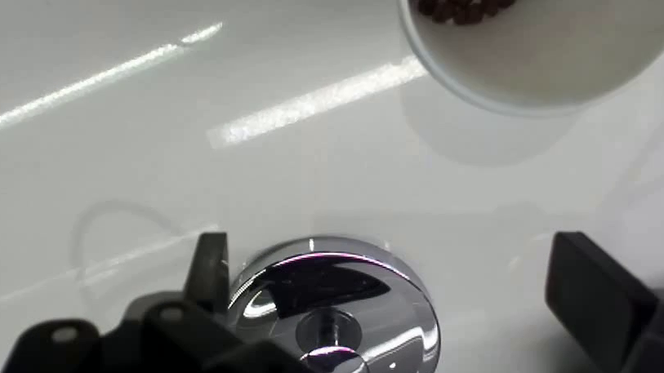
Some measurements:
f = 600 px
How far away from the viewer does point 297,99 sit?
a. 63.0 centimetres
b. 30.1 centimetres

b.

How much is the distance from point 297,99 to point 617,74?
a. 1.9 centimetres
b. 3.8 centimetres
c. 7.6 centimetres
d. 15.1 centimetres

d.

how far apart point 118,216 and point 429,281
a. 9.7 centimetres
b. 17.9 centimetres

b.

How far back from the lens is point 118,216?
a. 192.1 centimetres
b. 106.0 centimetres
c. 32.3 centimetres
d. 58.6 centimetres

c.

